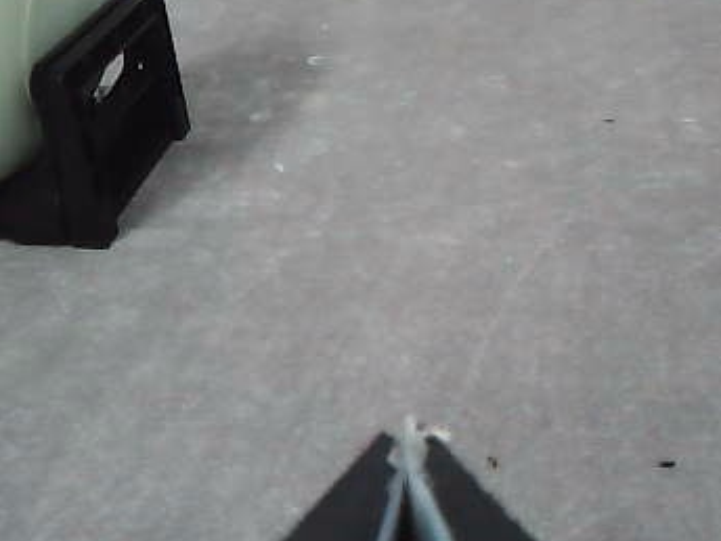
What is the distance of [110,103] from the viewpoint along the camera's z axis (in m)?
0.418

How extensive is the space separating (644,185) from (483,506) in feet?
1.108

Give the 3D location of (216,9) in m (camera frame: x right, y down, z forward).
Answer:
(-0.099, -0.180, 0.660)

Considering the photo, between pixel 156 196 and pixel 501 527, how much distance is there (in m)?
0.368

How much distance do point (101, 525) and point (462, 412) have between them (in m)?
0.114

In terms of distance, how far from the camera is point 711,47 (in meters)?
0.541

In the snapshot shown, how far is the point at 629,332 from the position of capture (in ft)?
1.087

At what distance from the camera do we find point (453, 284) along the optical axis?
36.6cm

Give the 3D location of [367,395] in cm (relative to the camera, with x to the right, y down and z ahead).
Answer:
(0.3, 4.2, 31.6)

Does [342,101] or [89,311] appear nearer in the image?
[89,311]

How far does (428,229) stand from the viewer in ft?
1.314

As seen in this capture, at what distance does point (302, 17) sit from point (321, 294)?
0.324 metres

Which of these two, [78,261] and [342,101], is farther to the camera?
[342,101]

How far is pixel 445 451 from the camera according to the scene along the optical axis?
0.123m

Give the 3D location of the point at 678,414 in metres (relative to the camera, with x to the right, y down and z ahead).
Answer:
(0.101, 0.046, 0.295)

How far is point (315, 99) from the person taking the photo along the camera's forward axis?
523mm

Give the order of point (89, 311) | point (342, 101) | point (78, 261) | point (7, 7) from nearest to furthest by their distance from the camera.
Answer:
point (7, 7), point (89, 311), point (78, 261), point (342, 101)

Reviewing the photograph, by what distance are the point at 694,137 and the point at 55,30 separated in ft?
0.961

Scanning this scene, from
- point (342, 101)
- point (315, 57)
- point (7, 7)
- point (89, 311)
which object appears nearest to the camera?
point (7, 7)

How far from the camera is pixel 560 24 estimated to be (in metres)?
0.592

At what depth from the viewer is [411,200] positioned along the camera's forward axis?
1.386 ft

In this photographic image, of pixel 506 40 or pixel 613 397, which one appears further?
pixel 506 40

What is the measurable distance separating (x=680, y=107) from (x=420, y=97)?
0.137 metres
